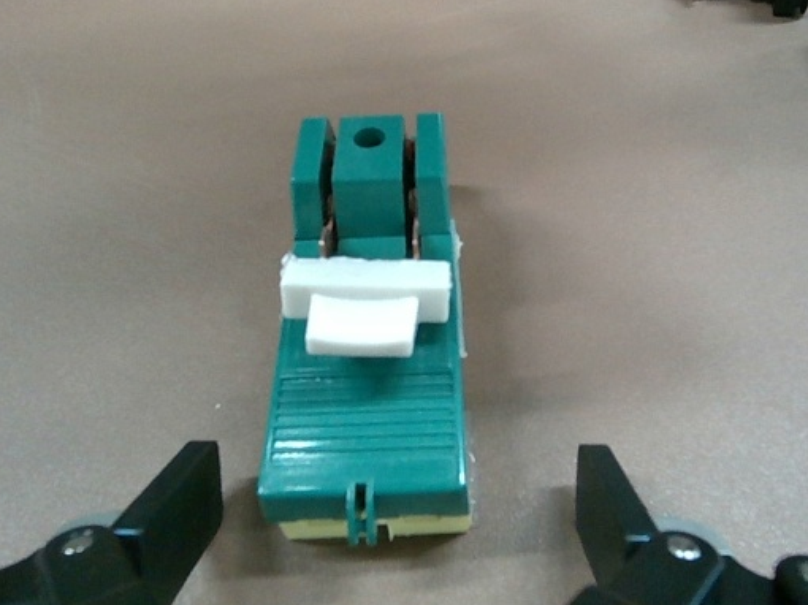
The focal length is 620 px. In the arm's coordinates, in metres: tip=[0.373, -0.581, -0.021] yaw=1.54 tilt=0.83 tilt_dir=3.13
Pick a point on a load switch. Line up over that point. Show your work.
Load switch: pixel (371, 338)
Spot straight below the gripper: (397, 479)
Error right in the image ≈ -0.001 m
Error up in the image ≈ 0.011 m
Image right, in the arm's axes = (cos(yaw), sin(yaw)) = (cos(1.54), sin(1.54)) = (0.031, 1.000)
Image up, in the arm's axes = (-sin(yaw), cos(yaw)) = (-1.000, 0.031)
Move = error right · image right + error up · image up = -0.001 · (0.031, 1.000) + 0.011 · (-1.000, 0.031) = (-0.011, -0.001) m
New position = tip + move = (0.373, -0.581) + (-0.011, -0.001) = (0.362, -0.582) m
Distance to move = √((-0.011)² + (-0.001)²) = 0.011 m
Already lined up (within 0.02 m)? 0.011 < 0.02, so yes
